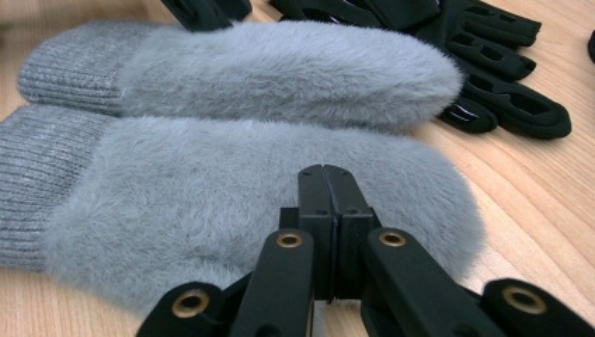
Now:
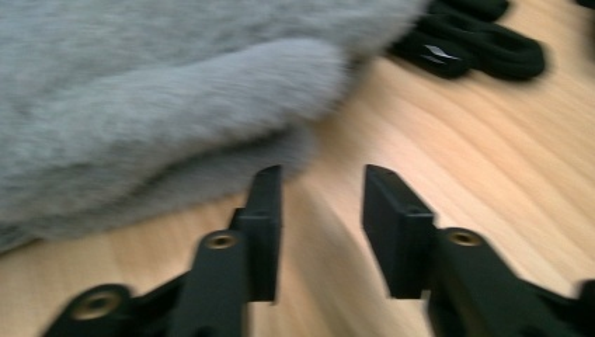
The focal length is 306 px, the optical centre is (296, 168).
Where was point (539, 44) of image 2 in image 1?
[561, 108]
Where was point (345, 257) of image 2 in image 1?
hidden
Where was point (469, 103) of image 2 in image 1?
[491, 158]
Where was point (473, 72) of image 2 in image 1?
[496, 128]
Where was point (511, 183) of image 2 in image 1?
[530, 238]
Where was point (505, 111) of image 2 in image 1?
[526, 168]
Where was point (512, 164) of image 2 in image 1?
[531, 220]
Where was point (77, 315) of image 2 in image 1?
on the gripper
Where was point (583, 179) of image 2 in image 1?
out of view
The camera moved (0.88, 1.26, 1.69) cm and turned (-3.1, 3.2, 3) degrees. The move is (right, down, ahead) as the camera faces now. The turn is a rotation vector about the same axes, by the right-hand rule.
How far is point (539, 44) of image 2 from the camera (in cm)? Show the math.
Same point in image 1: (561, 108)
Lens distortion: small
Without the rotation = (561, 108) rotated by (3.1, -3.2, -3) degrees = (532, 81)
Parallax in y = 81 − 44 = 37 px
Pixels from centre = 81 − 168 = -87 px
Depth = (focal length × move down − pixels from centre × move ahead) / parallax = (306 × 1.26 − (-87) × 1.69) / 37 = (385.56 − (-147.03)) / 37 = 532.59 / 37 = 14.4 cm
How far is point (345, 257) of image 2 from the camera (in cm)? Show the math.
Same point in image 1: hidden, so can't triangulate
Estimated depth ≈ 11.7 cm
